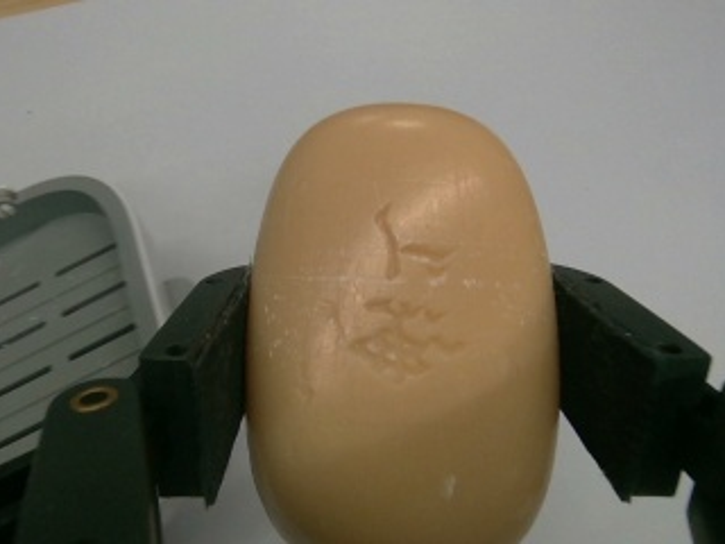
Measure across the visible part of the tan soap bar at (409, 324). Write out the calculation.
Actual size ≈ 5.2 cm
Endpoints: (250, 324), (553, 324)
Size in pixels = 553 - 250 = 303 px
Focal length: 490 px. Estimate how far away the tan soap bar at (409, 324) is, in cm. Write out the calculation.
Distance from the camera = focal length × actual size / size in pixels = 490 × 5.2 / 303 = 8.4 cm
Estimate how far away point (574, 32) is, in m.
0.313
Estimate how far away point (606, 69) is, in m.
0.296
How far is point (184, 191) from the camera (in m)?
0.234
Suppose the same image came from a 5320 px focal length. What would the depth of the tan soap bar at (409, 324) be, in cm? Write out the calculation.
Distance from the camera = focal length × actual size / size in pixels = 5320 × 5.2 / 303 = 91.3 cm
